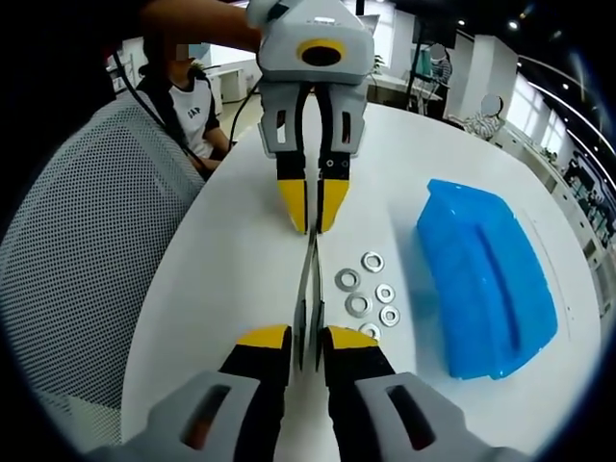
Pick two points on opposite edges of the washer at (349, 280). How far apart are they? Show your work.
Physical size ≈ 1.9 cm
Edge pixels: (335, 280), (360, 280)
Size in pixels = 360 − 335 = 25 px
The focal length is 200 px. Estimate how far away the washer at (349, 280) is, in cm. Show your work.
Depth = focal length × physical size / size in pixels = 200 × 1.9 / 25 = 15.2 cm
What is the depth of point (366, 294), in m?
0.143
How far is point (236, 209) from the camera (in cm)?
19.5
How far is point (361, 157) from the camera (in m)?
0.274
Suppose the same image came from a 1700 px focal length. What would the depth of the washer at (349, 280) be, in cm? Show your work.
Depth = focal length × physical size / size in pixels = 1700 × 1.9 / 25 = 129.2 cm
